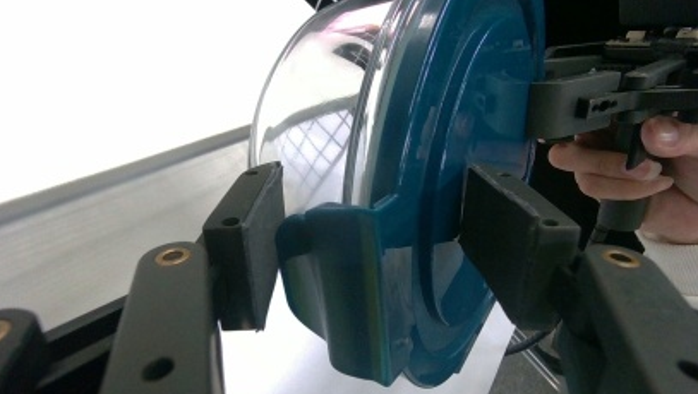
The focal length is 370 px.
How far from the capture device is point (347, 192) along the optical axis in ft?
0.313

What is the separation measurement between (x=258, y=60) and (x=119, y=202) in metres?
0.322

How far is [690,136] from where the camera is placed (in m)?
0.178

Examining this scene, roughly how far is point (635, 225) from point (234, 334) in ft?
1.045

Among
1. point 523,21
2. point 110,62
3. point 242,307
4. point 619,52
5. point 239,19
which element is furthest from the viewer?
point 239,19

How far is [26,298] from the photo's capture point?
269 mm

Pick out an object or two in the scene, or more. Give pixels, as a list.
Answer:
- clear glass bowl (312, 131)

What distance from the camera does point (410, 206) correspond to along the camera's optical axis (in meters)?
0.096

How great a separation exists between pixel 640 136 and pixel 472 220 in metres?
0.136

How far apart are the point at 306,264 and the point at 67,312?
0.273 metres

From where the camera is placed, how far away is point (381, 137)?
0.091 m

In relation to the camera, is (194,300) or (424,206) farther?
(424,206)

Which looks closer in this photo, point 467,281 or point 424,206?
point 424,206

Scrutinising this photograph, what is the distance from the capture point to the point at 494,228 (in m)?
0.095

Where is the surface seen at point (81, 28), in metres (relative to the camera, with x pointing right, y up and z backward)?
(-0.323, 0.204, -0.448)

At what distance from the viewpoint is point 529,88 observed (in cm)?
16.0

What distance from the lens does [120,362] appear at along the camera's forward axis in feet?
0.161

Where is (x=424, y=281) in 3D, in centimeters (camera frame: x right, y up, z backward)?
(2.2, -2.5, -10.7)
